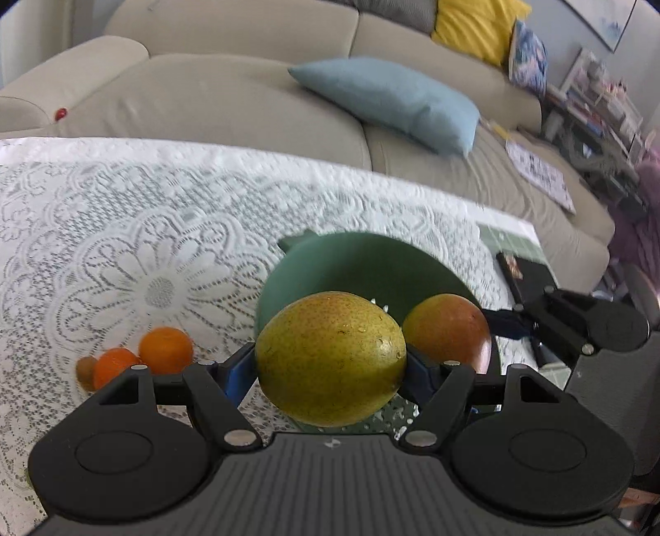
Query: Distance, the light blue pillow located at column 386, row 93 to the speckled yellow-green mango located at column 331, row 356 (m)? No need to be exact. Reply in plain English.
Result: distance from the light blue pillow located at column 386, row 93 to the speckled yellow-green mango located at column 331, row 356 is roughly 0.64m
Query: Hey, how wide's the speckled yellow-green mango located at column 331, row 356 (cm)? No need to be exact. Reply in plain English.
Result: The width across the speckled yellow-green mango located at column 331, row 356 works out to 6cm.
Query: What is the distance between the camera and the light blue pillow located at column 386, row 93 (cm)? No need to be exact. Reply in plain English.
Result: From where the picture was taken, the light blue pillow located at column 386, row 93 is about 58cm away.
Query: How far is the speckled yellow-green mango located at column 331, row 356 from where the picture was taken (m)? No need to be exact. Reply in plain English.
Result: From the lens, the speckled yellow-green mango located at column 331, row 356 is about 0.11m away.
